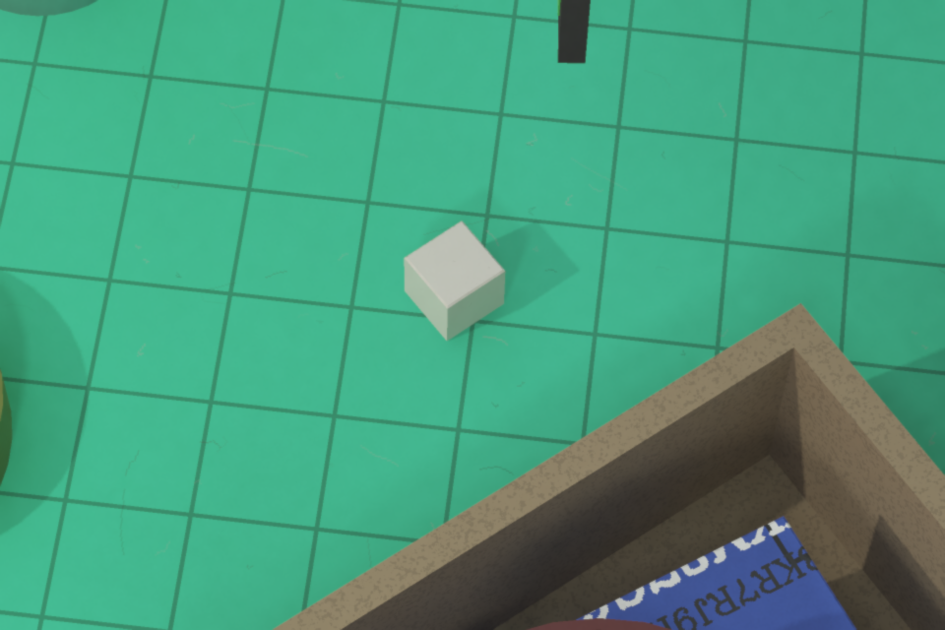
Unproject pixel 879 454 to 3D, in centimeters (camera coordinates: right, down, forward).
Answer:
(11.7, 4.0, 87.7)

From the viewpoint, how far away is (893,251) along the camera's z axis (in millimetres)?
993

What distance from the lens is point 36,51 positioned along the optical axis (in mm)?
1026

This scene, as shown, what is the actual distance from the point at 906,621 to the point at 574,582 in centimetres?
10.1

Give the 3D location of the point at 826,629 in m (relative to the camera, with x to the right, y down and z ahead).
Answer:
(0.099, 0.088, 0.854)

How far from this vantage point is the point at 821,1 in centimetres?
104.0

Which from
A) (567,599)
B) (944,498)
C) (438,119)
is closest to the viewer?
(944,498)

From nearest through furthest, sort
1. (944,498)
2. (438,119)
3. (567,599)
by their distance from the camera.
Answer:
(944,498)
(567,599)
(438,119)

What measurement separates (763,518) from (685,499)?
0.084 feet

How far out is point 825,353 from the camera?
89.0cm

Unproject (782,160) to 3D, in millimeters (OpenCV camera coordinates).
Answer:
(102, -51, 1009)

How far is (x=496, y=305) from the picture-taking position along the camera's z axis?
3.211 feet

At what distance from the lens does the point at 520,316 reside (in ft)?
3.216

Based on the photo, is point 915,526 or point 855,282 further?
point 855,282

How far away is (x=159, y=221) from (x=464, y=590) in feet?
0.611

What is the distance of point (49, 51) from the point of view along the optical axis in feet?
3.366

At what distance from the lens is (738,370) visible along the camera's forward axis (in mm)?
887

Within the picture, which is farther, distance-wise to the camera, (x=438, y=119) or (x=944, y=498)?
(x=438, y=119)

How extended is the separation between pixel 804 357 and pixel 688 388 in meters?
0.036

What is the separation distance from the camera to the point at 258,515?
94.6 cm

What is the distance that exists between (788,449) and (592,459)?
0.296ft

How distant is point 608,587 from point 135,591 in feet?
0.475

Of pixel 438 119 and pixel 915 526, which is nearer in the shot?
pixel 915 526
